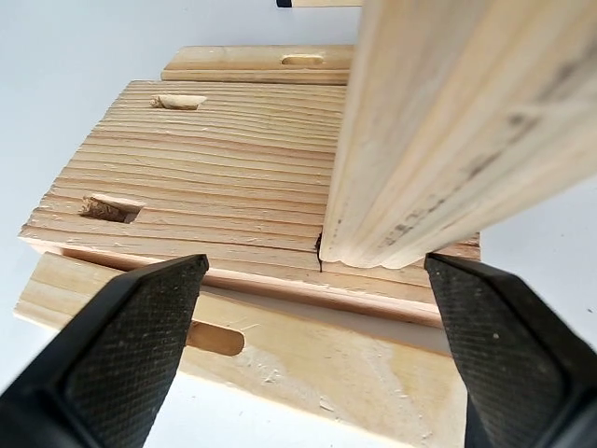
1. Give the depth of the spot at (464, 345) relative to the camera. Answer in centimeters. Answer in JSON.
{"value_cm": 7.4}
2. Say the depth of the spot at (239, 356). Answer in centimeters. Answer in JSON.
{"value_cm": 11.6}
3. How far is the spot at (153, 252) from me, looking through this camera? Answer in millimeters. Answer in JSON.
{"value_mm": 138}
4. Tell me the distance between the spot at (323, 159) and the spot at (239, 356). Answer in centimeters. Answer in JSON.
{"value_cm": 10.7}
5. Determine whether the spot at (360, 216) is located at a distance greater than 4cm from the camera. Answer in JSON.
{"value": true}
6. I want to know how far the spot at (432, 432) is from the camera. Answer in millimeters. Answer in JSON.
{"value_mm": 100}
